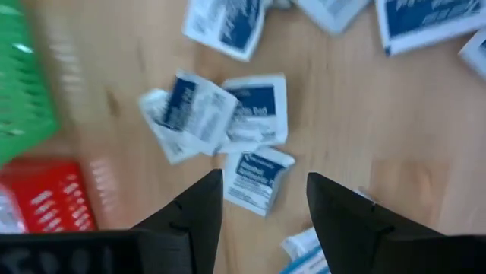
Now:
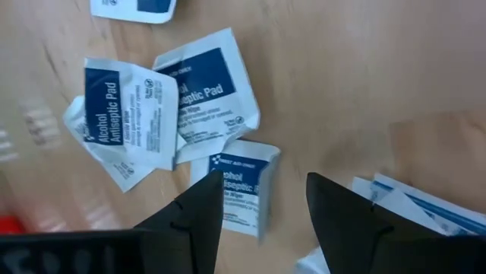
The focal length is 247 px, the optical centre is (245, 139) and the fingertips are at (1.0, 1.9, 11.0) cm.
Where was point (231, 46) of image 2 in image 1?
[282, 86]
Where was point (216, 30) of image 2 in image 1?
[274, 73]
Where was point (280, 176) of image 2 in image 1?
[289, 178]
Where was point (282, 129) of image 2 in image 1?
[300, 147]
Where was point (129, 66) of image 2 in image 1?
[206, 82]
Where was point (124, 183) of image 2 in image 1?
[173, 157]
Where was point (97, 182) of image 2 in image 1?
[151, 152]
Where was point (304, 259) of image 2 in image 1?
[293, 238]
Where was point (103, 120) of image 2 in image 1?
[175, 112]
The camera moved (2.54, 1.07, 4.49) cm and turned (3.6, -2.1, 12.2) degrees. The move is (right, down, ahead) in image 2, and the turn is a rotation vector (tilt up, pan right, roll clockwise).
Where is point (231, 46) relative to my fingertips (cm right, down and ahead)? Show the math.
In image 1: (282, 86)
Lens distortion: small
Corrected for the turn = (282, 86) rotated by (-3.6, 2.1, -12.2) degrees = (280, 94)
Disparity in x = 280 - 231 = 49 px
Pixels from centre = 280 - 245 = 35 px
Depth = (focal length * move right - pixels from centre * move ahead) / disparity = (247 * 2.54 - 35 * 4.49) / 49 = (627.38 - 157.15) / 49 = 470.23 / 49 = 9.6 cm
Right of the camera = (x - centre x) * depth / focal length = (231 - 245) * 9.6 / 247 = -0.5 cm
Down from the camera = (y - centre y) * depth / focal length = (46 - 139) * 9.6 / 247 = -3.6 cm
From the fingertips = (right, down, depth) - fingertips = (-0.5, -3.6, 9.6) - (1.0, 1.9, 11.0) = (-1.5, -5.5, -1.4) cm
Is that point where the fingertips would close? no
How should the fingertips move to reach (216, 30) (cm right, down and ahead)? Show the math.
In image 1: (274, 73)
Lens distortion: small
Corrected for the turn = (274, 73) rotated by (-3.6, 2.1, -12.2) degrees = (270, 84)
Disparity in x = 270 - 216 = 54 px
Pixels from centre = 270 - 245 = 25 px
Depth = (focal length * move right - pixels from centre * move ahead) / disparity = (247 * 2.54 - 25 * 4.49) / 54 = (627.38 - 112.25) / 54 = 515.13 / 54 = 9.5 cm
Right of the camera = (x - centre x) * depth / focal length = (216 - 245) * 9.5 / 247 = -1.1 cm
Down from the camera = (y - centre y) * depth / focal length = (30 - 139) * 9.5 / 247 = -4.2 cm
From the fingertips = (right, down, depth) - fingertips = (-1.1, -4.2, 9.5) - (1.0, 1.9, 11.0) = (-2.1, -6.1, -1.5) cm
Is that point where the fingertips would close? no
